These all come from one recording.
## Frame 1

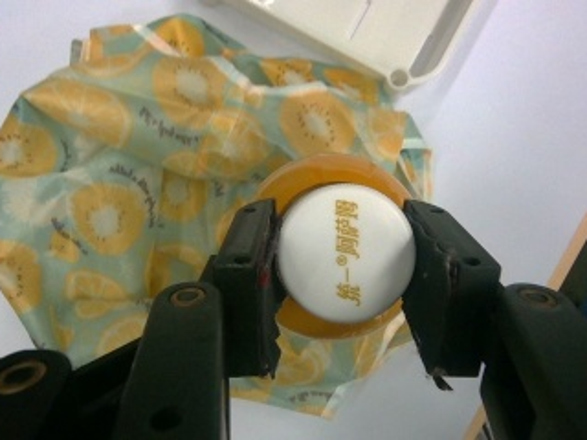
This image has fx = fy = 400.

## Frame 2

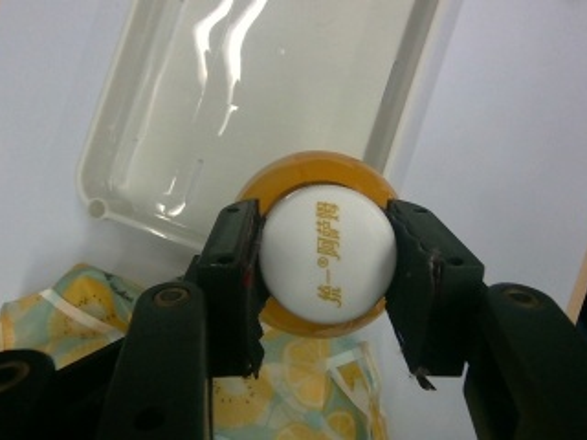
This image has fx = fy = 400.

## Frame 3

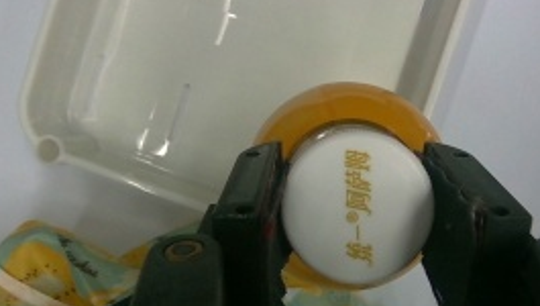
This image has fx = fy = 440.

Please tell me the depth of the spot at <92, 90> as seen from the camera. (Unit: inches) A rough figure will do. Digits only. 11
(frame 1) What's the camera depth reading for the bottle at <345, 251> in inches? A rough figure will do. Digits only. 4
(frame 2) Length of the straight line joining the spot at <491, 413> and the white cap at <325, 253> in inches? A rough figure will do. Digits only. 2
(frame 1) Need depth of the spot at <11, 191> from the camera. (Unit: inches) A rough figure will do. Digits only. 9
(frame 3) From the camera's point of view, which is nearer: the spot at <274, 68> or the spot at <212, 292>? spot at <212, 292>
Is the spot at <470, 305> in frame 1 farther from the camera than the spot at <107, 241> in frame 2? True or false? false
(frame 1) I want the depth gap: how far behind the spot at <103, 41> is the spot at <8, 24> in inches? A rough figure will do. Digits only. 3
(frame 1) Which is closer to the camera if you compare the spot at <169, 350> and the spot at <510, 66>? spot at <169, 350>
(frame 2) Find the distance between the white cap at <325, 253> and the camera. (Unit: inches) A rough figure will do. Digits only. 4
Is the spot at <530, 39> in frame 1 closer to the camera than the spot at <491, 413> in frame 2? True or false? false
